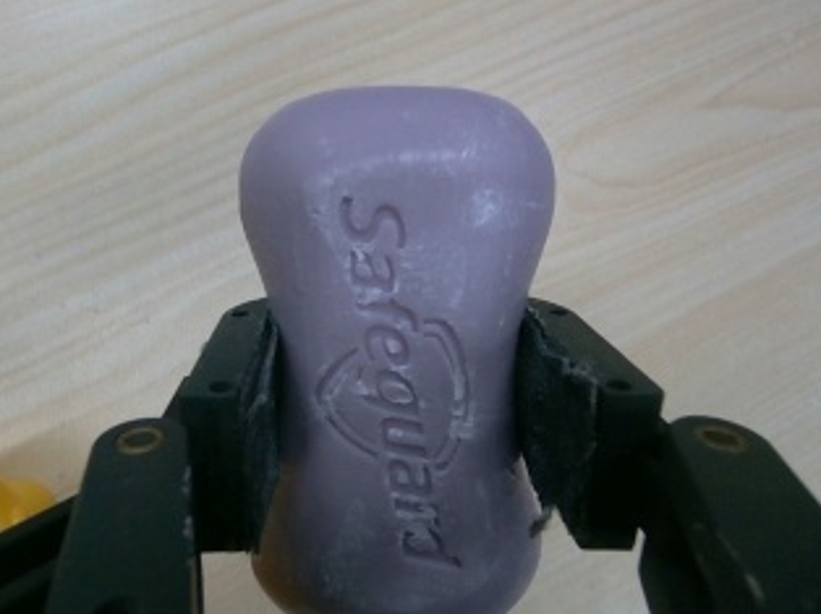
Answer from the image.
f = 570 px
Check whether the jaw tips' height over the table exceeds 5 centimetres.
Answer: yes
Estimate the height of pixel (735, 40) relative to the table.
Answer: approx. 0.0 centimetres
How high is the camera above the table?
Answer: approx. 19.2 centimetres
